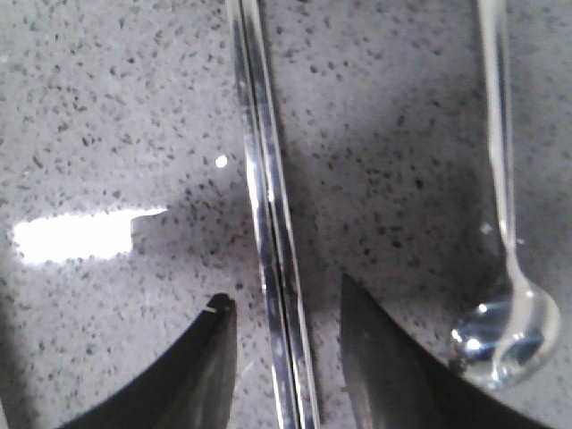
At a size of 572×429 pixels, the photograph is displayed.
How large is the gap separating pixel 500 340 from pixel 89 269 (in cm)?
13.9

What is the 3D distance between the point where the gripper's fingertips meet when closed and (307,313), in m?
0.032

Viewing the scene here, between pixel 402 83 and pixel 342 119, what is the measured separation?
0.021 metres

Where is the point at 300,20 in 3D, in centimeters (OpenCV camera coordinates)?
(0.5, -5.4, 12.9)

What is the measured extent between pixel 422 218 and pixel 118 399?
10.5 centimetres

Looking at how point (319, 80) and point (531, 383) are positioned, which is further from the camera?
point (531, 383)

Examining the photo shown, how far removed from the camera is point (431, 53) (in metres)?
0.132

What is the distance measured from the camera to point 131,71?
0.131 m

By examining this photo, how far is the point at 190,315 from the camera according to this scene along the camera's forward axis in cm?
14.7

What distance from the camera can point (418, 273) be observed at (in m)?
0.146

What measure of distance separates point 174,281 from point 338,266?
0.054 metres

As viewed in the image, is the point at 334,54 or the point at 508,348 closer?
the point at 334,54

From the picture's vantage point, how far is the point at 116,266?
142 millimetres

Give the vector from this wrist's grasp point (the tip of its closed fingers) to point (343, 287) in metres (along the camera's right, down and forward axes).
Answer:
(0.017, -0.005, 0.028)

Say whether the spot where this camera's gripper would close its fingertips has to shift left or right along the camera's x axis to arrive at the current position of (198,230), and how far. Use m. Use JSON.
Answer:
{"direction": "left", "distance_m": 0.030}

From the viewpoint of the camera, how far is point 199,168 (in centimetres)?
13.7

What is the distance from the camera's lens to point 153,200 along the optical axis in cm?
13.8

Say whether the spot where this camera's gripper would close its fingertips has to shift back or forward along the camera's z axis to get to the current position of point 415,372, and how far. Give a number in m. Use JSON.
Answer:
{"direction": "back", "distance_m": 0.041}

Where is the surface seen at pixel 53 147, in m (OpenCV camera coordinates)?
(-0.070, -0.017, 0.134)

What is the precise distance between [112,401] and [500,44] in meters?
0.135

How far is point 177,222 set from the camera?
0.140m

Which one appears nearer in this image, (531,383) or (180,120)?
(180,120)

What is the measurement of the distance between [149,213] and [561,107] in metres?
0.132

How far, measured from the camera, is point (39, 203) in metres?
0.137

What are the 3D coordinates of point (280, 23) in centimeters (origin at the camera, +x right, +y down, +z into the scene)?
(-0.1, -5.3, 12.9)
